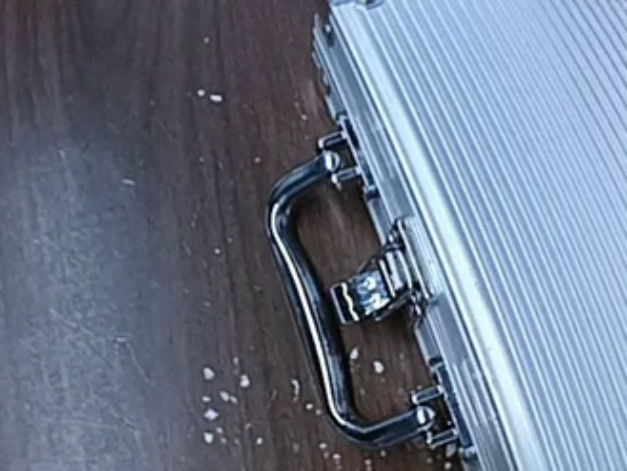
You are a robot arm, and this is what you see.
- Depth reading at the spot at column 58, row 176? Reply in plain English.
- 25 centimeters or so.
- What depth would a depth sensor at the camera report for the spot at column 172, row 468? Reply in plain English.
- Looks like 22 centimeters.
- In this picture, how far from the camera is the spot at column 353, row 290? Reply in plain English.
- Roughly 22 centimeters from the viewpoint.
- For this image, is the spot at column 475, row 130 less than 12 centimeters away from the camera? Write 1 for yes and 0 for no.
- 0
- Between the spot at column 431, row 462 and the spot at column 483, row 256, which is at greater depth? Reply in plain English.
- The farther one is the spot at column 431, row 462.
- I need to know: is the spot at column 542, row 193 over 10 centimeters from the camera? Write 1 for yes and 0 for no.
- 1
